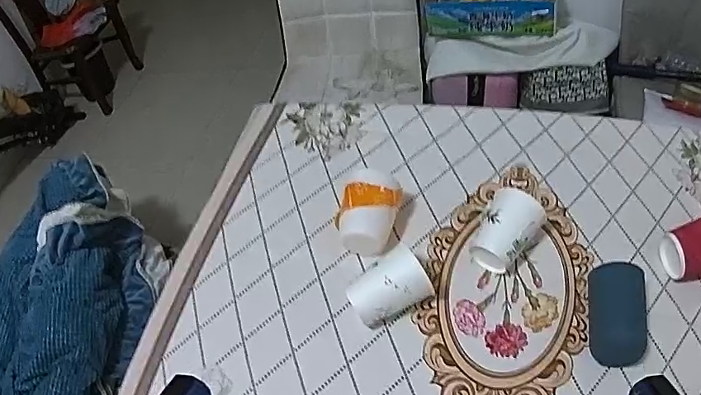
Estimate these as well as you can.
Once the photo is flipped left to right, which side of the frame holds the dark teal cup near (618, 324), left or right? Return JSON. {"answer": "left"}
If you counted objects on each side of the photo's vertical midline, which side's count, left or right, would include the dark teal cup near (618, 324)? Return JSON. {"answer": "right"}
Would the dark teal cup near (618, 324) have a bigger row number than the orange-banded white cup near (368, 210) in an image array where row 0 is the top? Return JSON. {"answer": "yes"}
